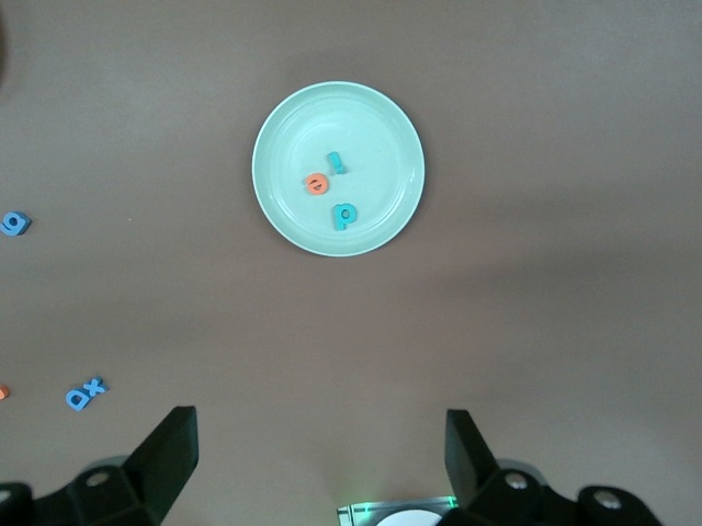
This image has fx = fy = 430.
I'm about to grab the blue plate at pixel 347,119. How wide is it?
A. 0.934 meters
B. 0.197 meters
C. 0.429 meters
B
